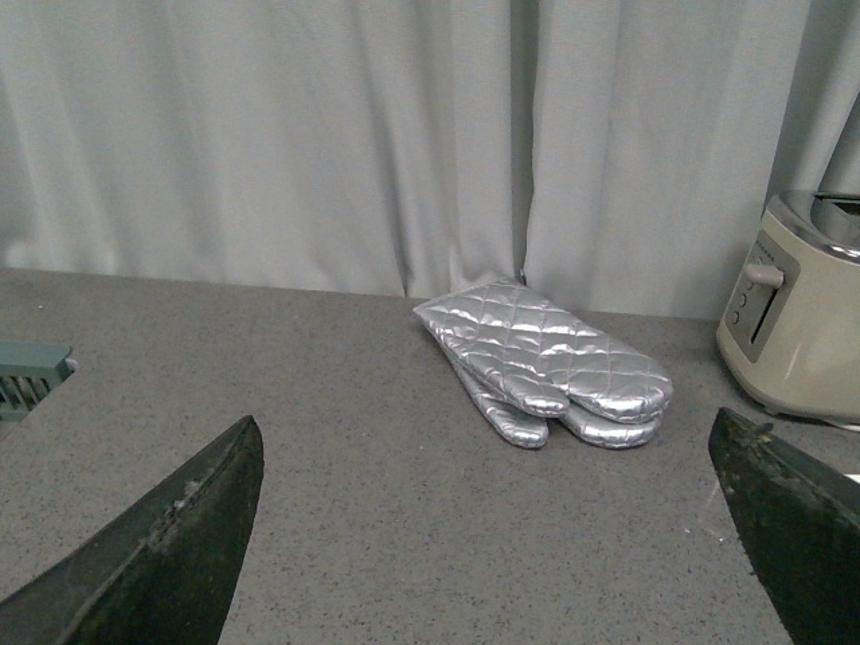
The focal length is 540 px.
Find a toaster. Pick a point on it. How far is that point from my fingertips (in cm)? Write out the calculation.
Where the fingertips would meet: pixel (484, 428), depth ≈ 10.2 cm
Toaster: pixel (789, 323), depth ≈ 48.6 cm
Ahead = object depth - fingertip depth = 48.6 - 10.2 = 38.4 cm
Right of the fingertips ≈ 31.8 cm
Down from the fingertips ≈ -2.5 cm
Distance = √(ahead² + right² + down²) = √(38.4² + 31.8² + (-2.5)²) = 49.9 cm
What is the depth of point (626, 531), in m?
0.417
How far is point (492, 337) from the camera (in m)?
0.581
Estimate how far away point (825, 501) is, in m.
0.073
